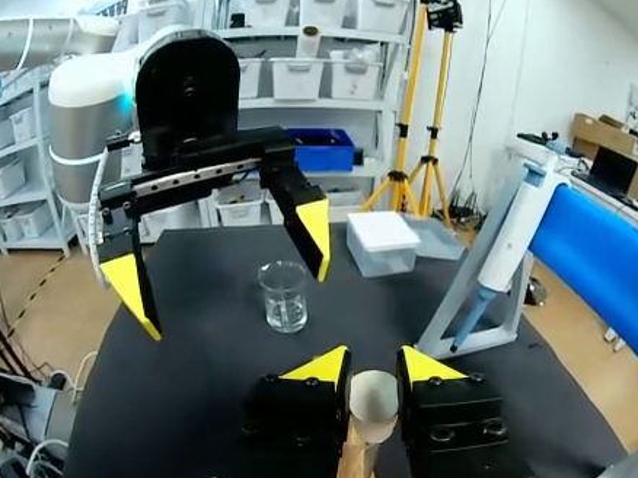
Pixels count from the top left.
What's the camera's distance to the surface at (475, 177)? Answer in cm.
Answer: Maybe 245.4 cm.
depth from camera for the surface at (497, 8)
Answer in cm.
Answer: Close to 167.5 cm.
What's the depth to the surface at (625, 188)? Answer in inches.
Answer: It's roughly 45.0 in from the lens.
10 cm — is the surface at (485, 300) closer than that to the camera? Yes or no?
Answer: No.
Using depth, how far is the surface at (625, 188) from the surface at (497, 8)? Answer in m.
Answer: My estimate is 1.774 m.
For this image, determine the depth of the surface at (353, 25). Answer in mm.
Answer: It's 1508 mm away.
